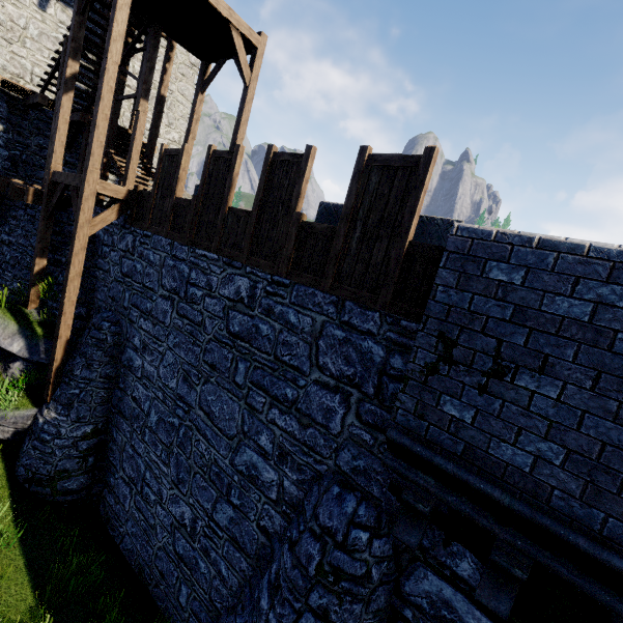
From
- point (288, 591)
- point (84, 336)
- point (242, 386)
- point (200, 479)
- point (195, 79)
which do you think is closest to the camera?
point (288, 591)

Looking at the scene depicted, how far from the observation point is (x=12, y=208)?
12.3m

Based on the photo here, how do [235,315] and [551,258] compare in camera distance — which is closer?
[551,258]

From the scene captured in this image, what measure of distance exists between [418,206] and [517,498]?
11.2ft

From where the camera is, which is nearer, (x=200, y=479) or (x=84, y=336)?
(x=200, y=479)

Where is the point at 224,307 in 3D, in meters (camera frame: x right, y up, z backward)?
(-1.75, 0.09, -6.71)

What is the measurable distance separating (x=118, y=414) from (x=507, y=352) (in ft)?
31.7

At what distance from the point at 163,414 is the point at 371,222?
6.49 metres

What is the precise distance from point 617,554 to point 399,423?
203 cm

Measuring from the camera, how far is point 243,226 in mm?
6418

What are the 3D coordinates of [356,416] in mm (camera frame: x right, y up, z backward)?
(647, -1511, -4793)

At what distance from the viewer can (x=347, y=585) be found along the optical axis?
4105 mm

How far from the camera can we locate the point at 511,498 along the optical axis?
3140 millimetres

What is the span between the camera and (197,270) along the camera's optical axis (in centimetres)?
734

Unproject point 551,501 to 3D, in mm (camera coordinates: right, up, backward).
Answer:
(2192, -1727, -2991)

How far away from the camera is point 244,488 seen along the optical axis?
6.11m

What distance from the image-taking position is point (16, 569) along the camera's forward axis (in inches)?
276

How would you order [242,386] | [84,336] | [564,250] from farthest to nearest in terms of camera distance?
[84,336], [242,386], [564,250]

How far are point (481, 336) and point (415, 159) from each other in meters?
2.51

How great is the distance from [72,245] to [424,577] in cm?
1004

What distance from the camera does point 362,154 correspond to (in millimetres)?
4834

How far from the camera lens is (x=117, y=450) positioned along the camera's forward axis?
359 inches

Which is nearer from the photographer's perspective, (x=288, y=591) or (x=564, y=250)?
(x=564, y=250)
